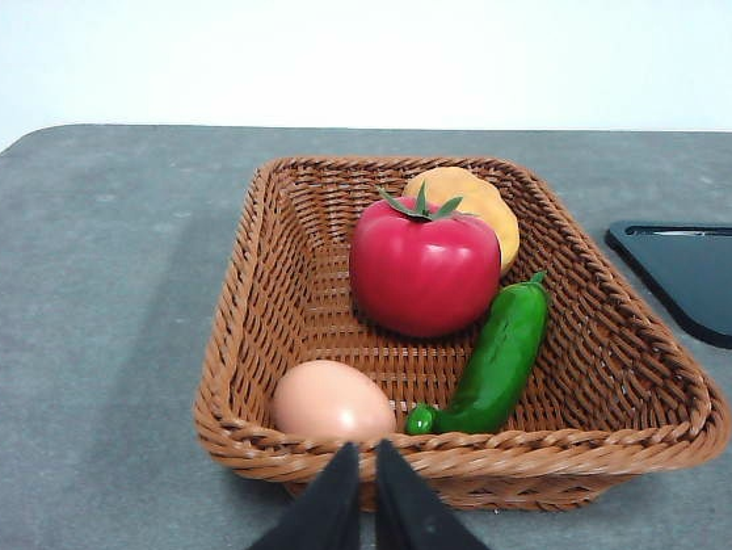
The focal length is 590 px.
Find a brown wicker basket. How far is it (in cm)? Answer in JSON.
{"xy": [242, 317], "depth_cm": 26.3}
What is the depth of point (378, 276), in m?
0.32
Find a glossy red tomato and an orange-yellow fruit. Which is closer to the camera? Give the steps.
Glossy red tomato: at (424, 269), depth ≈ 30.6 cm
Orange-yellow fruit: at (476, 202), depth ≈ 36.0 cm
Comparison: 30.6 < 36.0
Answer: glossy red tomato
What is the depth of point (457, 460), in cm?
20.1
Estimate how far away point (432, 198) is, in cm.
36.3
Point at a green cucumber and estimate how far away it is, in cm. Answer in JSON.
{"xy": [496, 356], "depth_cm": 28.8}
